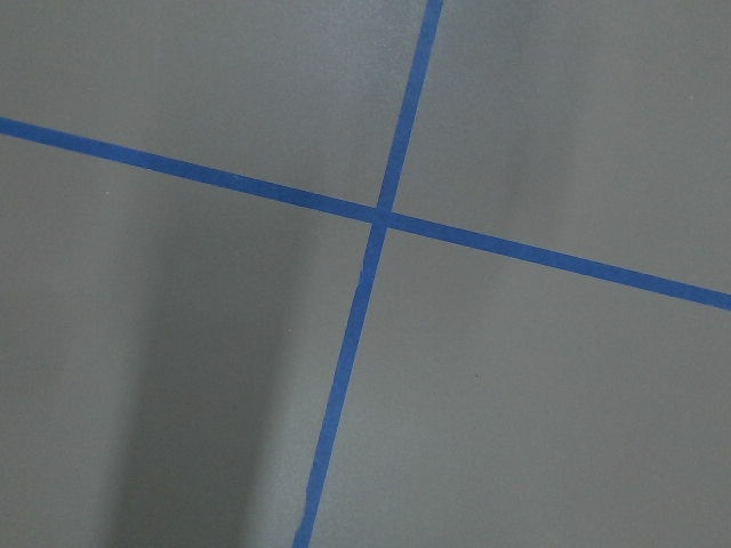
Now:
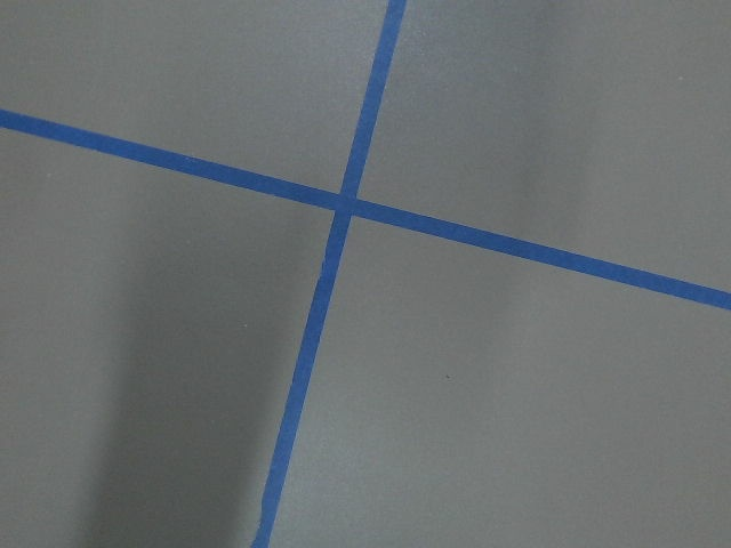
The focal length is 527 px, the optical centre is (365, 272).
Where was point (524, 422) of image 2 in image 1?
[547, 418]
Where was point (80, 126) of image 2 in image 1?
[134, 146]
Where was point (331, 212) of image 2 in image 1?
[368, 225]
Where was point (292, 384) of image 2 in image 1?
[333, 384]
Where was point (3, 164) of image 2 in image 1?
[64, 182]
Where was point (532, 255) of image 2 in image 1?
[554, 263]
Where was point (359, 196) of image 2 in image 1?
[394, 210]
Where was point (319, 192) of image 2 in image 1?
[356, 206]
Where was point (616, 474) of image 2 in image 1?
[631, 464]
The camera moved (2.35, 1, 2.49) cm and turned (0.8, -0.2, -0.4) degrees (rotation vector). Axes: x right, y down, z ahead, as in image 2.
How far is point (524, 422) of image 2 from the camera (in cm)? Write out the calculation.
Same point in image 1: (547, 418)
Lens distortion: small
Corrected for the turn = (547, 418) rotated by (-0.8, 0.2, 0.4) degrees = (549, 427)
Disparity in x = 549 − 524 = 25 px
Pixels from centre = 549 − 365 = 184 px
Depth = (focal length × move right − pixels from centre × move ahead) ÷ disparity = (527 × 2.35 − 184 × 2.49) ÷ 25 = (1238.45 − 458.16) ÷ 25 = 780.29 ÷ 25 = 31.2 cm
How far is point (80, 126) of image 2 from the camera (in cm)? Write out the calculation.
Same point in image 1: (134, 146)
Lens distortion: small
Corrected for the turn = (134, 146) rotated by (-0.8, 0.2, 0.4) degrees = (138, 152)
Disparity in x = 138 − 80 = 58 px
Pixels from centre = 138 − 365 = -227 px
Depth = (focal length × move right − pixels from centre × move ahead) ÷ disparity = (527 × 2.35 − (-227) × 2.49) ÷ 58 = (1238.45 − (-565.23)) ÷ 58 = 1803.68 ÷ 58 = 31.1 cm
